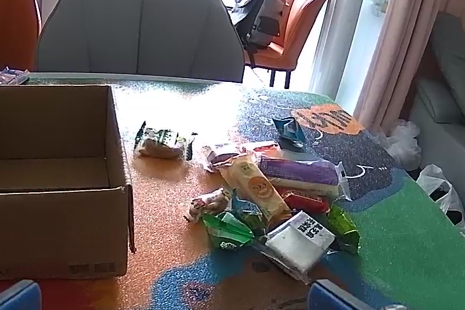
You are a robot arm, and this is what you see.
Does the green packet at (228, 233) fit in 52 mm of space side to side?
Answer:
Yes
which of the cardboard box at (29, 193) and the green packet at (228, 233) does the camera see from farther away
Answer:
green packet
